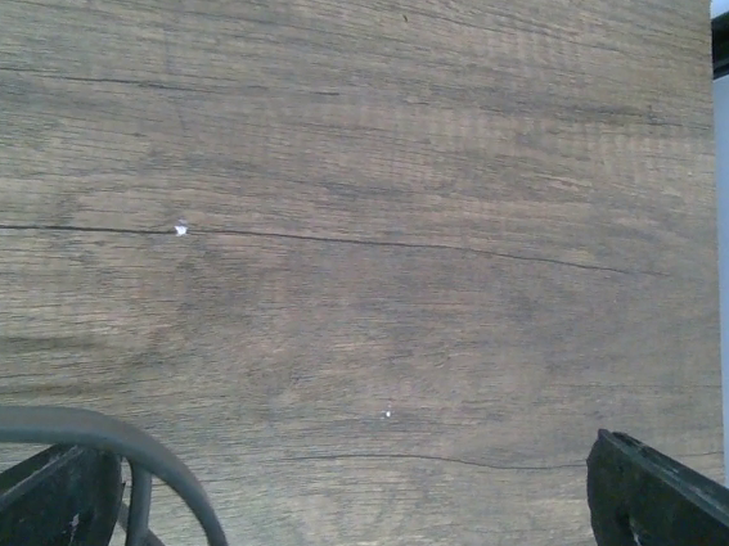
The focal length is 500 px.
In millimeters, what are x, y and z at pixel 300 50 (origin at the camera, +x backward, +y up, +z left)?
(-192, 85, 25)

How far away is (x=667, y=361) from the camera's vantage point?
275mm

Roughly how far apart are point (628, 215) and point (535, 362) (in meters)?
0.10

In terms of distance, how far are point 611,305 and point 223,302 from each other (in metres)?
0.19

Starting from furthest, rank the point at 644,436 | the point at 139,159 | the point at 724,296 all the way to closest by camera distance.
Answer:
the point at 724,296
the point at 644,436
the point at 139,159

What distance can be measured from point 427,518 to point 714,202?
0.818ft

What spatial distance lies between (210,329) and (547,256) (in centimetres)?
15.9

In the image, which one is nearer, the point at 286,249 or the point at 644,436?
the point at 286,249

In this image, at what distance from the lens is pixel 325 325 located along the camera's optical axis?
0.19 m

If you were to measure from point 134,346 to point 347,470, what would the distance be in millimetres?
91

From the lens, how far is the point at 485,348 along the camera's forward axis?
222 mm

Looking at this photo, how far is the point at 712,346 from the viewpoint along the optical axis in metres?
0.29

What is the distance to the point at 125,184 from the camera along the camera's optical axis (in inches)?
6.36

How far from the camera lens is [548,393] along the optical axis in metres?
0.24

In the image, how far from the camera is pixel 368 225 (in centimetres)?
20.0

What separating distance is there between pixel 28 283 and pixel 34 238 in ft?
0.05

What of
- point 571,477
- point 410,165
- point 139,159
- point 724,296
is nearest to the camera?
point 139,159

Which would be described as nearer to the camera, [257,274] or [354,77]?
[257,274]

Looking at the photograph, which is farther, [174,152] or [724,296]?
[724,296]

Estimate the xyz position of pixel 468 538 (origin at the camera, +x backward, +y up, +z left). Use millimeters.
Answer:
(-212, -113, -44)

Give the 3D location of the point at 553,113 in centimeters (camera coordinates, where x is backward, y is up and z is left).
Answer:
(-24.8, 7.8, -9.2)

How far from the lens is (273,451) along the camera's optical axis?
0.583 ft

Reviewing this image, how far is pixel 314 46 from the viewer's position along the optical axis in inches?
7.66
